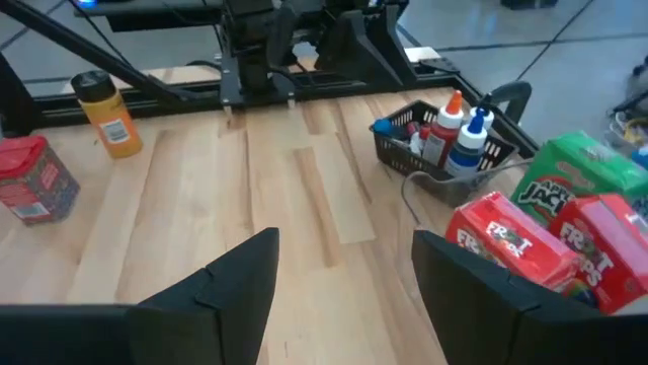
### Which side of the image, left or right, is nearer to the yellow bottle at 97,92?
left

### If the photo is trimmed a little at a time from the bottom, which of the red lid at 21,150 or the yellow bottle at 97,92 gets cut off first?
the red lid

### With image rows numbered from the top starting at zero, is the row number of the red lid larger than that of the yellow bottle at 97,92?
yes

